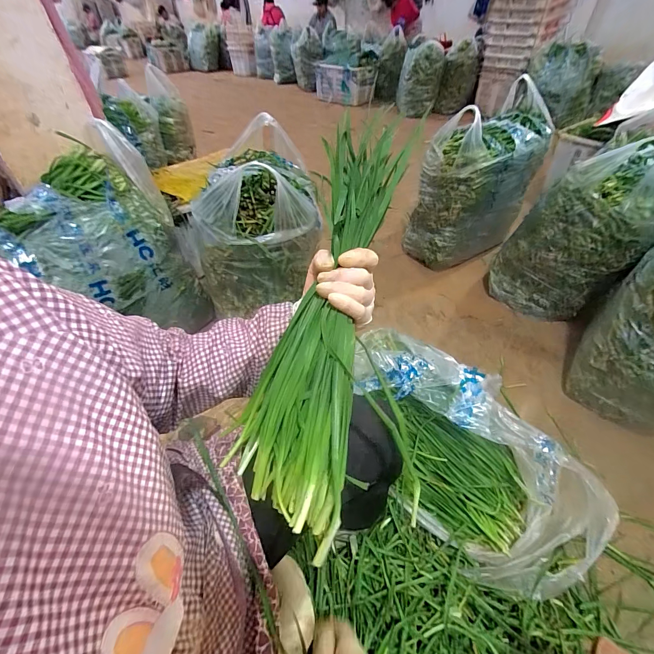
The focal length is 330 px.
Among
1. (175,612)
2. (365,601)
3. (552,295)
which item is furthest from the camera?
(552,295)

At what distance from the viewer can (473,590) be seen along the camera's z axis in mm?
617

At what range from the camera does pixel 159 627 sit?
227 mm

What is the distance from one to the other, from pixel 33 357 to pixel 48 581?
0.122 m

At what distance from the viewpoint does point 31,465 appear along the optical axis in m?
0.179

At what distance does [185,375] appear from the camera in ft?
1.230

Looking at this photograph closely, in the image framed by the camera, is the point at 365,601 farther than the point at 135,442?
Yes

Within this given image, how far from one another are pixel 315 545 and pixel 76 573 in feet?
1.958

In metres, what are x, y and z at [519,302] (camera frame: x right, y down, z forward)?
(0.792, -0.099, 1.346)

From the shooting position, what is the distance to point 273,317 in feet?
1.342

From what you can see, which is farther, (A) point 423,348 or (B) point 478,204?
(B) point 478,204

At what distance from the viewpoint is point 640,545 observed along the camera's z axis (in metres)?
0.781

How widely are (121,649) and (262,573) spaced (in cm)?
21.4

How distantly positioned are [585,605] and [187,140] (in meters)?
2.734

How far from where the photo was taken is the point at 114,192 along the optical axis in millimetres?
886

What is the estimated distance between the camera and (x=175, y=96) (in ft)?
6.676

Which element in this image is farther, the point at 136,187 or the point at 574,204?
the point at 574,204

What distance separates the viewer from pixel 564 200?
3.578 ft

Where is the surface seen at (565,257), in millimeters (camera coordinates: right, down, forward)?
(822, -239, 1129)

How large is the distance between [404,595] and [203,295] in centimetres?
106.2

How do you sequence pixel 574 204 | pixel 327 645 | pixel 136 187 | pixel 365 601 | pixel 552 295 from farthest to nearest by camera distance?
1. pixel 552 295
2. pixel 574 204
3. pixel 136 187
4. pixel 365 601
5. pixel 327 645

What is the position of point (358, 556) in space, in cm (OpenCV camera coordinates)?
(6.1, 44.3, 63.3)

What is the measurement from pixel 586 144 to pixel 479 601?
234.8cm
